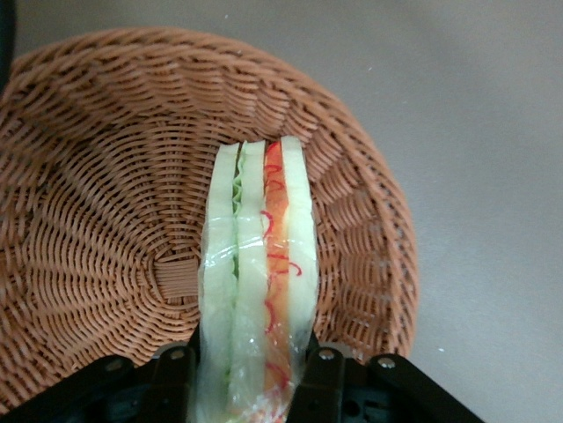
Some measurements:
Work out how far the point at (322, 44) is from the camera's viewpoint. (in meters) ~0.230m
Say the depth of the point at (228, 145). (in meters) ~0.182m
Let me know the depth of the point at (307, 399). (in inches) ~3.5in
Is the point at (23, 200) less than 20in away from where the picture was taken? Yep
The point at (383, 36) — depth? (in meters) ~0.230m
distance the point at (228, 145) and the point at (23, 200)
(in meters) ~0.147m
